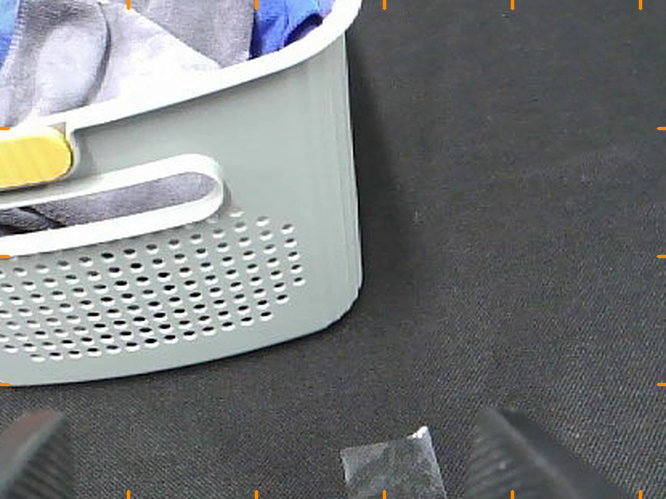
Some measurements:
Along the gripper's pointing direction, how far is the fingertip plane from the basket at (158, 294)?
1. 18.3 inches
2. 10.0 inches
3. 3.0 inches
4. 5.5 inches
2

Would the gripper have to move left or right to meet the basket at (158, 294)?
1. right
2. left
2

